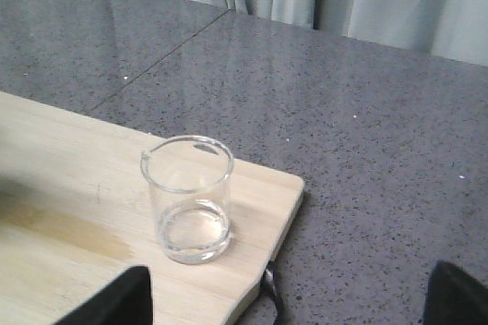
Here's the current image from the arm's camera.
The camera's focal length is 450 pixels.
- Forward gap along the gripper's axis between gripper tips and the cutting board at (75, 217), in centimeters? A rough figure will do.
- 16 centimeters
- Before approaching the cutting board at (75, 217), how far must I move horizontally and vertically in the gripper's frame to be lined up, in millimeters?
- 137 millimeters left and 56 millimeters down
